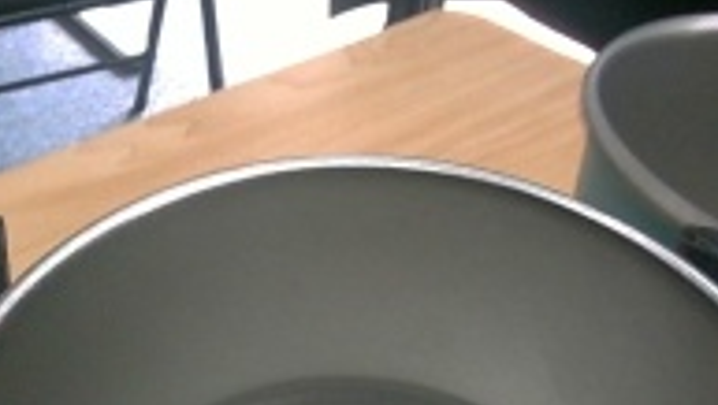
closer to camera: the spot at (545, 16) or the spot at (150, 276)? spot at (150, 276)
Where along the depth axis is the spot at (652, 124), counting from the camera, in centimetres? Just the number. 17.5
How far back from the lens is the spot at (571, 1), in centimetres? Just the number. 150.1
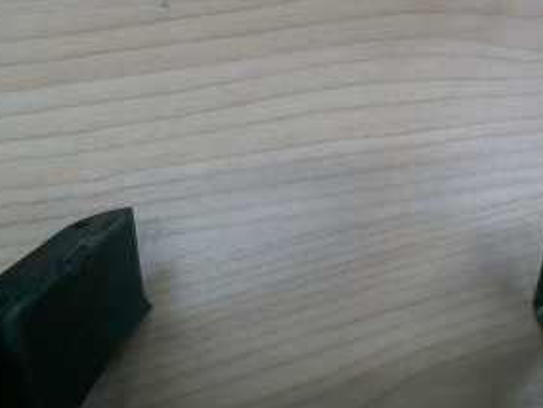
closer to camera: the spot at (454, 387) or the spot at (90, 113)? spot at (454, 387)
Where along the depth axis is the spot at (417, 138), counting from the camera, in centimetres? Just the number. 11.5
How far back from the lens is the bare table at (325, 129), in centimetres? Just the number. 11.7
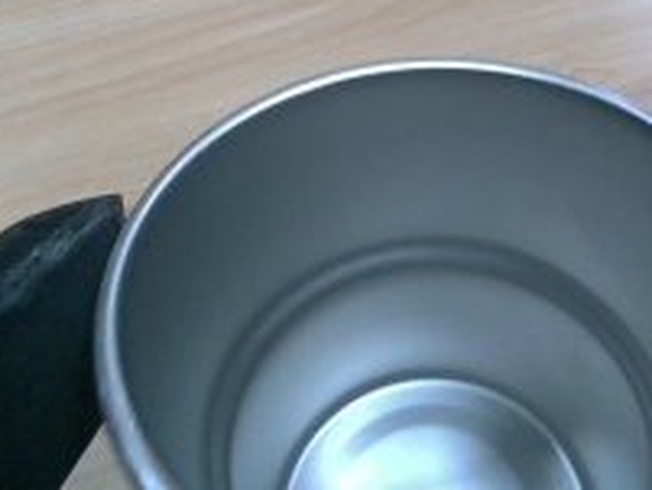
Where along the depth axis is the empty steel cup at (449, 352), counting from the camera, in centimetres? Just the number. 12.1
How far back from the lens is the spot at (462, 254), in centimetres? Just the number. 10.9
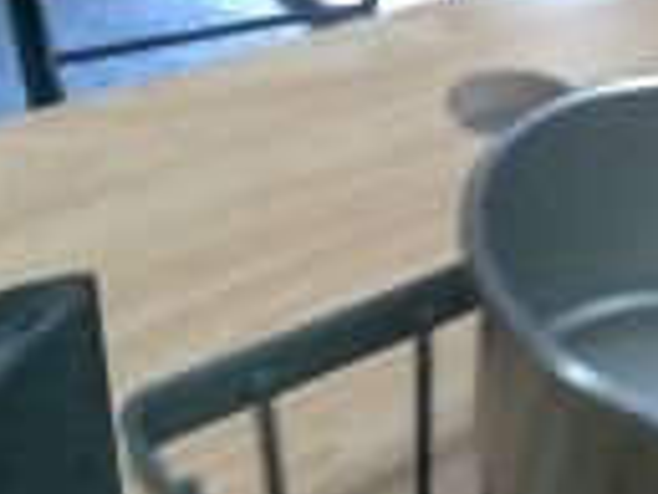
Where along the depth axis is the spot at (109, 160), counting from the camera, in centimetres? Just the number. 38.0
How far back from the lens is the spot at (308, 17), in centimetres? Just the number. 147.1
